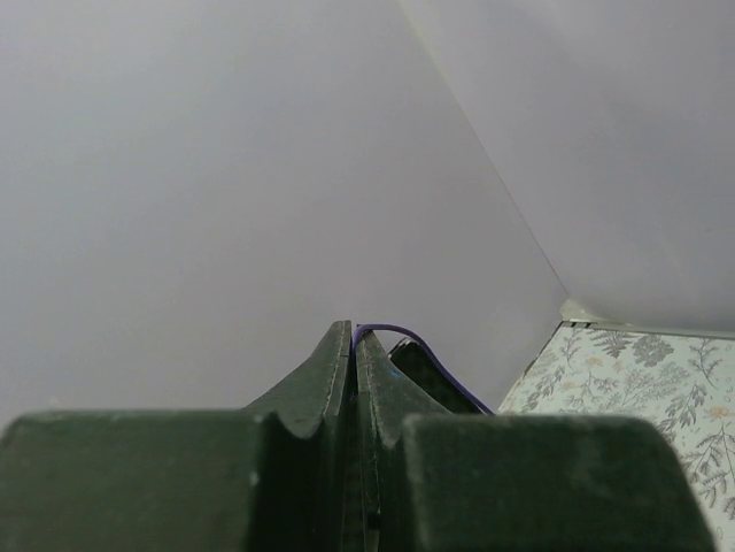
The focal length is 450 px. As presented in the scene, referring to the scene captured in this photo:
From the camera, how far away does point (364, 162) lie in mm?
650

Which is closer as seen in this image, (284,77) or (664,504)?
(664,504)

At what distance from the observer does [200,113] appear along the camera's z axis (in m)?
0.542

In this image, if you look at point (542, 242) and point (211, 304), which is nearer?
point (211, 304)

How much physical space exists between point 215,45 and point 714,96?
567mm

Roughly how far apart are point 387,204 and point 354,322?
0.595 feet

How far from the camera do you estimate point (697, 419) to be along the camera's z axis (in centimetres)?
53.8

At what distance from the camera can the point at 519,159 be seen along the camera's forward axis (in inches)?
28.37

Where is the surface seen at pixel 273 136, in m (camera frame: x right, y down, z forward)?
(-0.110, -0.187, 0.585)

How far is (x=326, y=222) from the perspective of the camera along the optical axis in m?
0.621

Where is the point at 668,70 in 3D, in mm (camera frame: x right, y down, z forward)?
(339, -228, 486)

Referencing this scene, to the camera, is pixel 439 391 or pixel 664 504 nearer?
pixel 664 504

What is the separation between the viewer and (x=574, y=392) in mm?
686

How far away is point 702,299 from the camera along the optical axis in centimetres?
63.8

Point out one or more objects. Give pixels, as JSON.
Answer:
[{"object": "thin purple cable", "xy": [422, 343]}]

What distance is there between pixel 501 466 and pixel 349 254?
23.94 inches

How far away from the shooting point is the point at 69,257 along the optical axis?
1.564 feet

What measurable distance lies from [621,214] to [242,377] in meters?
0.575
